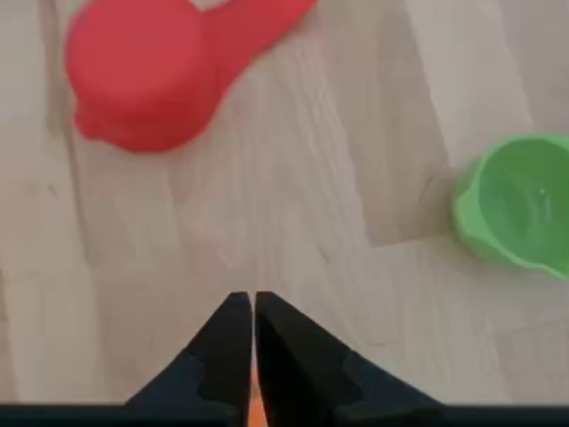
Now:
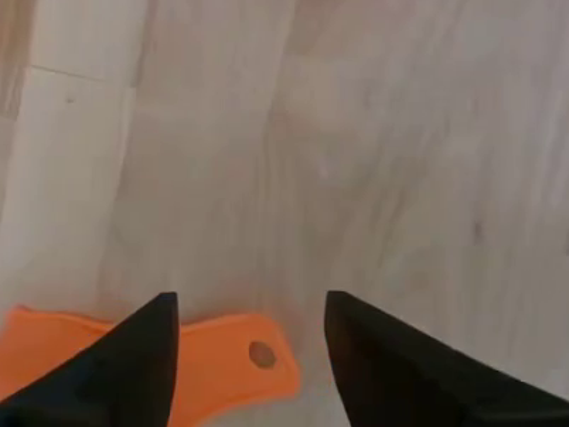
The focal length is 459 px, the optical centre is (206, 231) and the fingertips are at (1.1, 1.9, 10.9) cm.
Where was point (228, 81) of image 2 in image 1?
[148, 235]
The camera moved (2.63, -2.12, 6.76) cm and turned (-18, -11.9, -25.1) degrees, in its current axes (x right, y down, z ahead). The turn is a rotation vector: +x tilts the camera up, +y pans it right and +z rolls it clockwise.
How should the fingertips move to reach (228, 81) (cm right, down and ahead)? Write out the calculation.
In image 1: (148, 235)
Lens distortion: small
Without the rotation = (148, 235) rotated by (18, 11.9, 25.1) degrees = (277, 85)
Parallax in x = 277 - 228 = 49 px
Pixels from centre = 277 - 206 = 71 px
Depth = (focal length * move right - pixels from centre * move ahead) / parallax = (459 * 2.63 - 71 * 6.76) / 49 = (1207.17 - 479.96) / 49 = 727.21 / 49 = 14.8 cm
Right of the camera = (x - centre x) * depth / focal length = (228 - 206) * 14.8 / 459 = 0.7 cm
Down from the camera = (y - centre y) * depth / focal length = (81 - 231) * 14.8 / 459 = -4.8 cm
Offset = (right, down, depth) - fingertips = (0.7, -4.8, 14.8) - (1.1, 1.9, 10.9) = (-0.4, -6.7, 3.9) cm
If I closed now, would that point be between the fingertips? no
